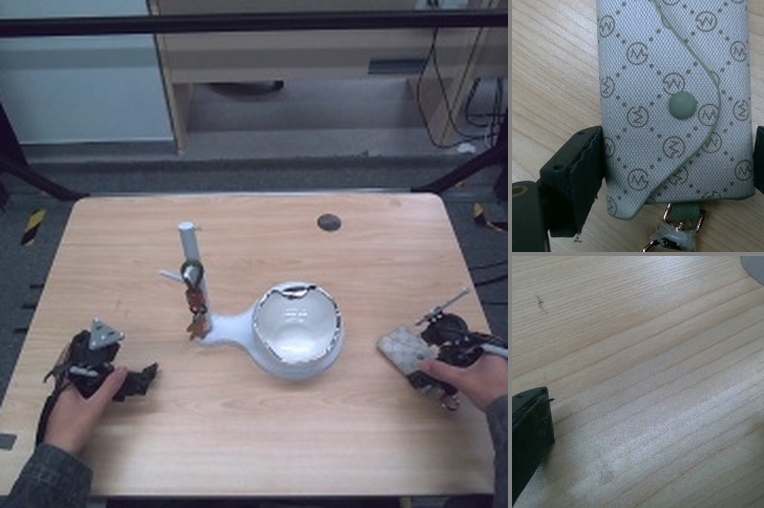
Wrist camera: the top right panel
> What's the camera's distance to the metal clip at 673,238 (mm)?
103 mm
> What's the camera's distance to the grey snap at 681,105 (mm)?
85 mm
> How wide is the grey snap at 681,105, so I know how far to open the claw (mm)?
10 mm
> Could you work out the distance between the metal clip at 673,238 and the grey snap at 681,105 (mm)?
61 mm
